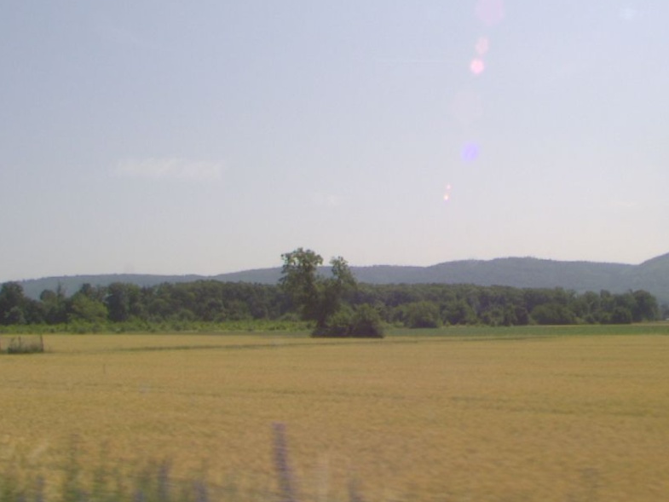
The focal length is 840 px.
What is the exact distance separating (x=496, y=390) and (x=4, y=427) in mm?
13306

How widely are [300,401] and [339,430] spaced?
21.5 feet

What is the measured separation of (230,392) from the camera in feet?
84.4

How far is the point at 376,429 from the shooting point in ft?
52.0

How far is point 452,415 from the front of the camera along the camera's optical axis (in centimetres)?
1885

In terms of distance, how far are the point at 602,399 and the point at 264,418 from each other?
29.2 feet

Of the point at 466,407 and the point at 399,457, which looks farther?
the point at 466,407

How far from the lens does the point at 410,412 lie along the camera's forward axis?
1904 cm

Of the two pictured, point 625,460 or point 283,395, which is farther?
point 283,395

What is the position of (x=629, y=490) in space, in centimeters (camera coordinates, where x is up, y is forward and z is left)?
(-282, 979, -361)

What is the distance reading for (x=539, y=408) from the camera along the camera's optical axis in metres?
19.6

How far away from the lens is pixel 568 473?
11092 mm

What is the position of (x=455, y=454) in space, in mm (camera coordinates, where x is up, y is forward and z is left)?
(-3080, 12863, -1918)

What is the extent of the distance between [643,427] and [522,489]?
7.11 m

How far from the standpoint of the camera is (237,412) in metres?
20.1

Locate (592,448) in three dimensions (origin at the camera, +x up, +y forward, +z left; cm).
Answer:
(-308, 1308, -419)

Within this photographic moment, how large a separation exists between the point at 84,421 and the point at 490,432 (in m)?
8.75

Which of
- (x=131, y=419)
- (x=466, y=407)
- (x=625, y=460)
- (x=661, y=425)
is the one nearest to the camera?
(x=625, y=460)

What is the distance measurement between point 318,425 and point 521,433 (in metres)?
4.23

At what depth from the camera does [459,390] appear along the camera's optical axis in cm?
2445

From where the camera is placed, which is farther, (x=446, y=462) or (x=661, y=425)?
(x=661, y=425)

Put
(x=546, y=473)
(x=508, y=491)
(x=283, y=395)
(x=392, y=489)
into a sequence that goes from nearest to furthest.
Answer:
1. (x=508, y=491)
2. (x=392, y=489)
3. (x=546, y=473)
4. (x=283, y=395)

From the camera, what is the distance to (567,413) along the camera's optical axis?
19.0 meters
